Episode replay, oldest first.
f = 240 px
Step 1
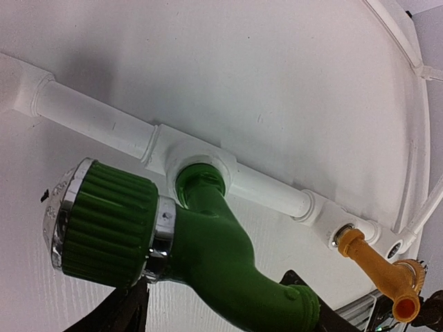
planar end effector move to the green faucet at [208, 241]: 0.3cm to the left, 2.7cm up
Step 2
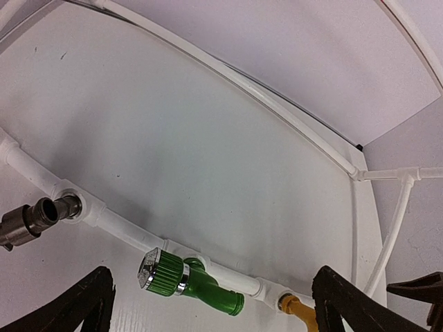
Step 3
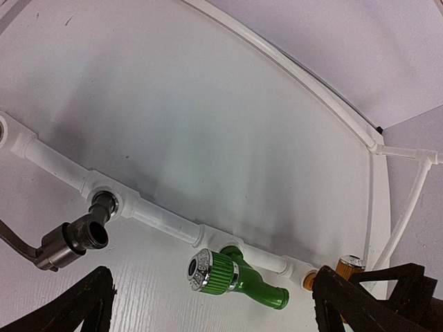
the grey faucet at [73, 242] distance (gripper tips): 9.9cm
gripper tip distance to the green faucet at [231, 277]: 9.1cm
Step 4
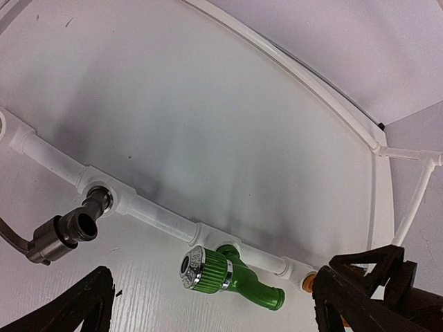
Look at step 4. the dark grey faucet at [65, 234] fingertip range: 10.4cm
